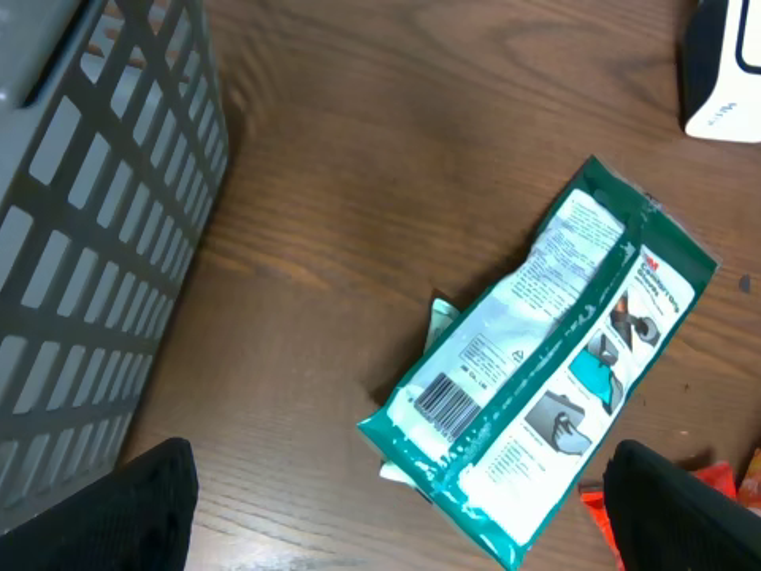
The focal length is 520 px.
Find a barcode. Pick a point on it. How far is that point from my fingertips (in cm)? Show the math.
Where the fingertips would meet: at (392, 468), depth ~ 9.5 cm
Barcode: at (447, 406), depth ~ 33.8 cm
Forward = object depth - fingertip depth = 33.8 - 9.5 = 24.3 cm
Right of the fingertips ~ 3.4 cm
Down from the fingertips ~ 4.5 cm
Straight-line distance = sqrt(forward**2 + right**2 + down**2) = sqrt(24.3**2 + 3.4**2 + 4.5**2) = 24.9 cm
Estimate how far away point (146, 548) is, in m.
0.083
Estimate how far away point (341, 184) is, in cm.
40.8
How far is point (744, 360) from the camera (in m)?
0.417
